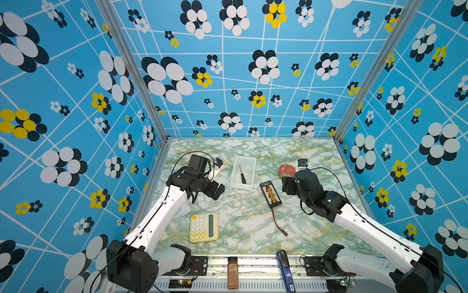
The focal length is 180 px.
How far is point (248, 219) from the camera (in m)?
0.880
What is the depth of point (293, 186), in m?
0.701
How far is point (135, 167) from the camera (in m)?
0.940
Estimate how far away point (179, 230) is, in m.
0.848
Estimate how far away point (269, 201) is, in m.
0.924
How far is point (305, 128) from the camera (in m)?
1.212
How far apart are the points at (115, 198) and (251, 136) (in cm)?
85.0
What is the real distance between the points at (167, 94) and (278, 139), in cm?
74.2
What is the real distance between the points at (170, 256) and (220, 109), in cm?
80.7
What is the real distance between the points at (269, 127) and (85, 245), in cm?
107.1
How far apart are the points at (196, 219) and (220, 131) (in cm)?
60.6
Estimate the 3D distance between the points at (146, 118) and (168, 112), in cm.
13.3
